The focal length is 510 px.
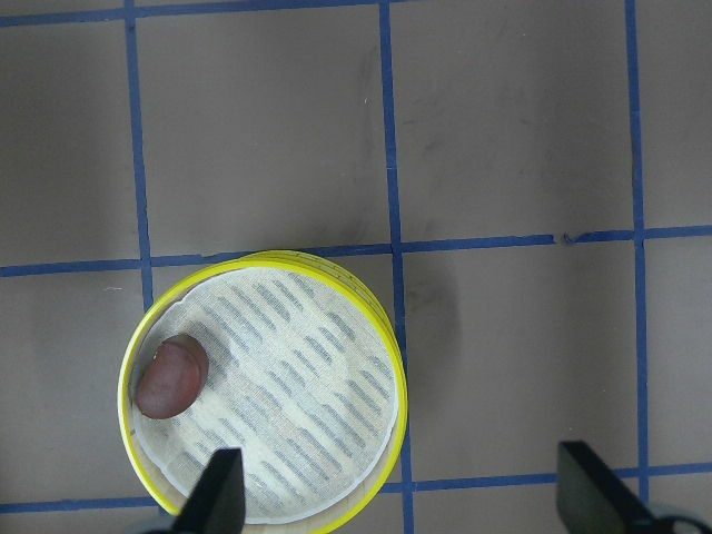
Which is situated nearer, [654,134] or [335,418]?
[335,418]

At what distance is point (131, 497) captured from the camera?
0.516 meters

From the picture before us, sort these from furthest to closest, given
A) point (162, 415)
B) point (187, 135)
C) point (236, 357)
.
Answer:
point (187, 135)
point (236, 357)
point (162, 415)

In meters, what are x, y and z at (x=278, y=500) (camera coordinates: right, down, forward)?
(-0.070, 0.198, 0.430)

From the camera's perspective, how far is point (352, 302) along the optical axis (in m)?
0.383

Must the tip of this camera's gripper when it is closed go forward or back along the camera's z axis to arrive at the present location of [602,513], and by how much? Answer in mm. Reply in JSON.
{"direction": "back", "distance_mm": 41}

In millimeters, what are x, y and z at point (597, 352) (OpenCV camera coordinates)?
(235, 89, 514)

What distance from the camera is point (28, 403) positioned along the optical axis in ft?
1.669

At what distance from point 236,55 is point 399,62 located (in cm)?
15.7

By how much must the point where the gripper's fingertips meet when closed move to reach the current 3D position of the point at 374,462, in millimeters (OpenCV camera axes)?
(-1, 103, 263)

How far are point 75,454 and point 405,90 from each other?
487 mm

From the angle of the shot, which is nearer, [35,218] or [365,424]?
[365,424]

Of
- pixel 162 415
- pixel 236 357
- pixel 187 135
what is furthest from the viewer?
pixel 187 135

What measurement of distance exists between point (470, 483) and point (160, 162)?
1.450 feet

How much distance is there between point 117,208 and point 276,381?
236mm

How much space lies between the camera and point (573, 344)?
513mm

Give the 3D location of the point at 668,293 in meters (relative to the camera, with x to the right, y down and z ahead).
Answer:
(0.304, 0.029, 0.511)

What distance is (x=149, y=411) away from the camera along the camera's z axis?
15.22 inches

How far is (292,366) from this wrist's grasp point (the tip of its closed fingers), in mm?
276

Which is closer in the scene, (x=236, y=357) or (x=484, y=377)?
(x=236, y=357)

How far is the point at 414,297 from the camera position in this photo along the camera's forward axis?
20.02 inches

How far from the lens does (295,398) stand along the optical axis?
1.404 ft

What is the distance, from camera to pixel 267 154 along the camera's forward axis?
0.498 m

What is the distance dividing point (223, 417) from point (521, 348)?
29.0cm

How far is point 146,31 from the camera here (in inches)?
19.28

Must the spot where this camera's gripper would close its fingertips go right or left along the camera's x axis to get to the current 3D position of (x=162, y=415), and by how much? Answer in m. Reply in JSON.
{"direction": "left", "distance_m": 0.162}

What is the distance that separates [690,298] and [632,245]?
81mm
